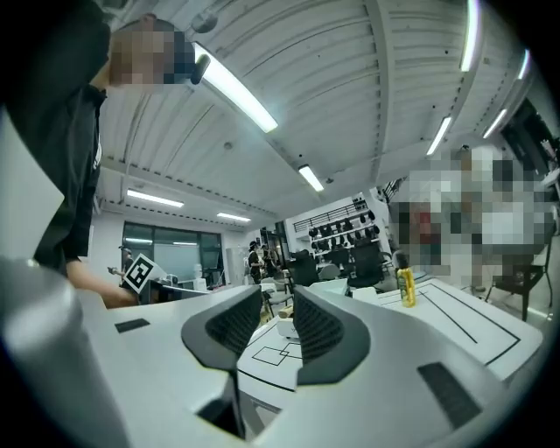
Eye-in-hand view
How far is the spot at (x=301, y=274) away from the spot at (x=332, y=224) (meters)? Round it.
About 2.07 m, straight-line.
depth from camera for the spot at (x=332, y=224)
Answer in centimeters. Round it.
It's 368 cm away.
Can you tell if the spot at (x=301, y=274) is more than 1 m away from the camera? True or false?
true
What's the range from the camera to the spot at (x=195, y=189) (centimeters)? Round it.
266 cm from the camera.
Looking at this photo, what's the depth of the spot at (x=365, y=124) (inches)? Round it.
70 in, roughly.
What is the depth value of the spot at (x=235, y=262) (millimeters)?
The camera is 4609 mm from the spot at (x=235, y=262).
